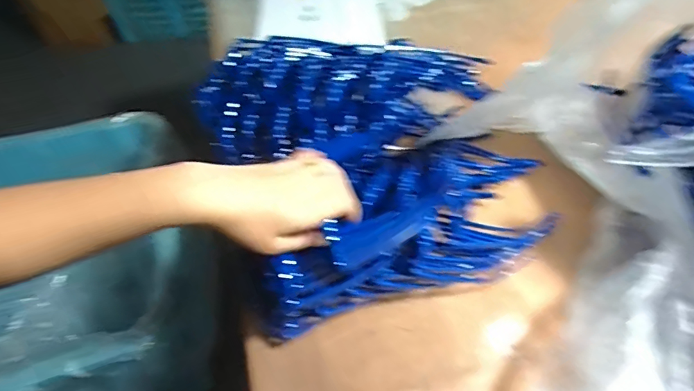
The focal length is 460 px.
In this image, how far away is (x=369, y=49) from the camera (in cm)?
55.5

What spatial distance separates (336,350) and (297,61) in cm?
33.7

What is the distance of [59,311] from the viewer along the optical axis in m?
0.877

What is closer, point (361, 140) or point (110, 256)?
point (361, 140)

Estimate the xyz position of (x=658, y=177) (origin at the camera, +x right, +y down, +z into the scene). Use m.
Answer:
(0.287, -0.017, 0.422)

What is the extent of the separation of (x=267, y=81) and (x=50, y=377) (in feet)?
1.380

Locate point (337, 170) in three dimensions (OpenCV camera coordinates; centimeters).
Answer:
(-0.8, -2.1, 39.3)

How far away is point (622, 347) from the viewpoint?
33.3cm

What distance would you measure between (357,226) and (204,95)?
29.0 centimetres

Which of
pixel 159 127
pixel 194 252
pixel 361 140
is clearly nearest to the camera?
pixel 361 140

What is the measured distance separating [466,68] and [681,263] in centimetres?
31.4

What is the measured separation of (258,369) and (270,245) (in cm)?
13.1

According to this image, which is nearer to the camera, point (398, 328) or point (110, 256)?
point (398, 328)

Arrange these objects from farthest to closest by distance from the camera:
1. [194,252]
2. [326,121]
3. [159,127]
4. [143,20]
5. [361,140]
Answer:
[143,20] → [159,127] → [194,252] → [326,121] → [361,140]

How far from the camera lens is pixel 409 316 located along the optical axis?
43.8 centimetres

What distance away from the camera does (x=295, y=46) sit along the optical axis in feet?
1.856

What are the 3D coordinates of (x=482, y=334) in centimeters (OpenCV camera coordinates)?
(12.6, 12.9, 42.6)

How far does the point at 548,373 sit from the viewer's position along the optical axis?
0.362m

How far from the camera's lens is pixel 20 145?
783 millimetres

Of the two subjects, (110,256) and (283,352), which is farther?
(110,256)

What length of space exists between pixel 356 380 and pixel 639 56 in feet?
1.412

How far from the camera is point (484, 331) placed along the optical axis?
1.406 feet

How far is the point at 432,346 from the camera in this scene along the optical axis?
1.381 feet
